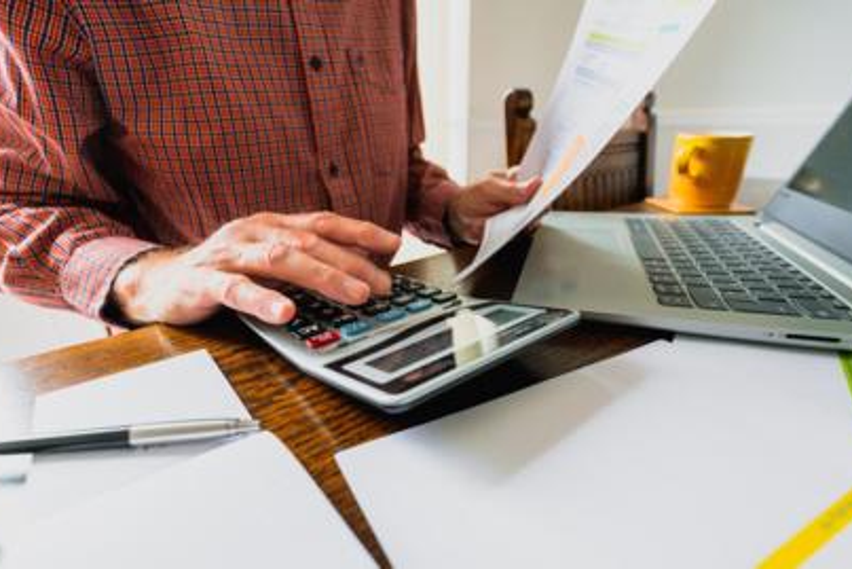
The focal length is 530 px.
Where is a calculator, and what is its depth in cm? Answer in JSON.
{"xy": [404, 339], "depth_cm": 27.8}
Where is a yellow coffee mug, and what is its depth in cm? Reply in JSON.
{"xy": [707, 170], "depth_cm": 64.0}
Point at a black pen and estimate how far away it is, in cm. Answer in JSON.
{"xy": [117, 436], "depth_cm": 23.8}
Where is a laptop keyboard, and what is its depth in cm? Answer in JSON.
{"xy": [728, 271], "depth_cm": 35.8}
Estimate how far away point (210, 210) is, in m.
0.476
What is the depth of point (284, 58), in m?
0.475
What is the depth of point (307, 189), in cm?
51.7
